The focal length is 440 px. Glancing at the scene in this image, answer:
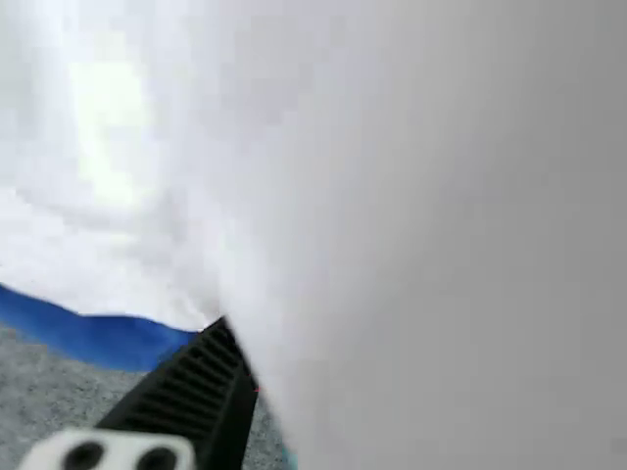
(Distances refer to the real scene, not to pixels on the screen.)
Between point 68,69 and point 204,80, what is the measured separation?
35 millimetres

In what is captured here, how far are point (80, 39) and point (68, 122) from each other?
23mm

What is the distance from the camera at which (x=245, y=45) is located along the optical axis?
4.32 inches

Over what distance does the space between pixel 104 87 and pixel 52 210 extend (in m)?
0.04

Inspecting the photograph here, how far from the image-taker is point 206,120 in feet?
0.40

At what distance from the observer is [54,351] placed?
0.542 feet

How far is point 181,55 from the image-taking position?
112mm

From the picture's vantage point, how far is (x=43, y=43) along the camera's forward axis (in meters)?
0.11

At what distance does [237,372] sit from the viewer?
0.11 metres

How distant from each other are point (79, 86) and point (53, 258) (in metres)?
0.06

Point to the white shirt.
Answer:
[411, 196]

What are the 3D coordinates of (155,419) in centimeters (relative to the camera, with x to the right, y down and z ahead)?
(-3.1, 4.0, 9.4)

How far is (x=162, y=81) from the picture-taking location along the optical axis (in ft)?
0.38

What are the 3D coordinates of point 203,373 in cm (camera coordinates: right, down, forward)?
(-2.4, 3.5, 10.9)

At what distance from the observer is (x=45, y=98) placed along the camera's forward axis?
0.389 feet

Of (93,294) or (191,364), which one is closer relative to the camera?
(191,364)

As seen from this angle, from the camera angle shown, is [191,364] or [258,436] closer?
[191,364]
